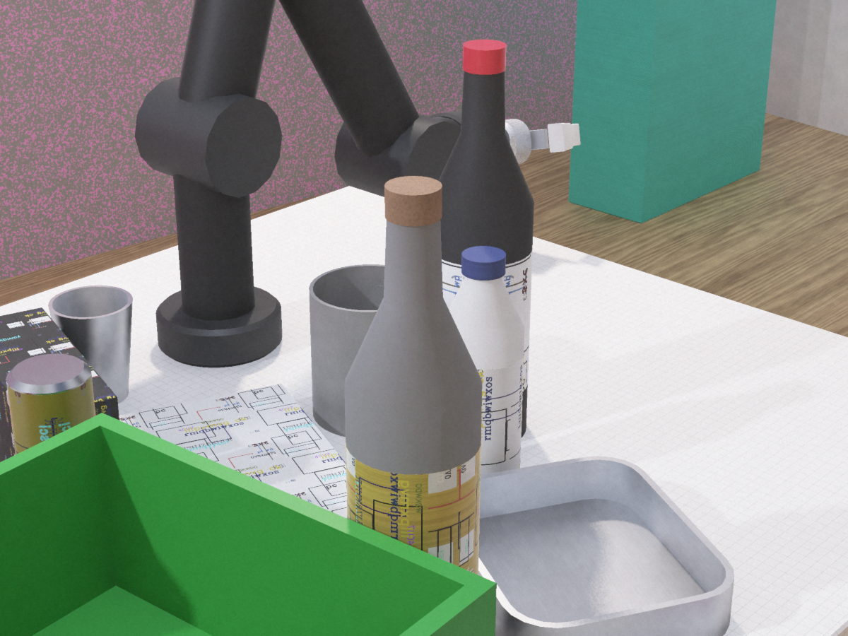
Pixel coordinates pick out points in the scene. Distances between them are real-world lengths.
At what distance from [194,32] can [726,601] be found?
2.000 ft

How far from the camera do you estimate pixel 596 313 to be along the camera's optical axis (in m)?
1.371

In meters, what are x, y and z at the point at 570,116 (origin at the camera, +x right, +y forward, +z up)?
(0.463, 4.787, 0.638)

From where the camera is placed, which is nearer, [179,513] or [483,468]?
[179,513]

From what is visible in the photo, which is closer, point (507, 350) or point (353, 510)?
point (353, 510)

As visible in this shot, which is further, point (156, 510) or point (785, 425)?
point (785, 425)

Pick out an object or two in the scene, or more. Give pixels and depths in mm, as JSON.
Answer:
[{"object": "bottle", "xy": [415, 396], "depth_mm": 800}, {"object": "tray", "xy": [597, 555], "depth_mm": 1009}]

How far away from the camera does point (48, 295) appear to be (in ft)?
4.613

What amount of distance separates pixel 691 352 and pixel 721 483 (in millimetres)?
218

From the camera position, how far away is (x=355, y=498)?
0.841 meters

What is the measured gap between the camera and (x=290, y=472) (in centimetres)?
107.3

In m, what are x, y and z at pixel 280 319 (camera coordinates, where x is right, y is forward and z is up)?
(-0.123, 1.301, -0.001)

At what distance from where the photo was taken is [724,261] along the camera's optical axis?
3.794 meters

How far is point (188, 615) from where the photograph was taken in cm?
93.6

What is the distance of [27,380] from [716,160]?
3.471m

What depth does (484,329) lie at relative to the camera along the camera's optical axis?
1019 mm

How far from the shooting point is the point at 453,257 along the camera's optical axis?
108.4 cm

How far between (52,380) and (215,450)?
18.0 cm
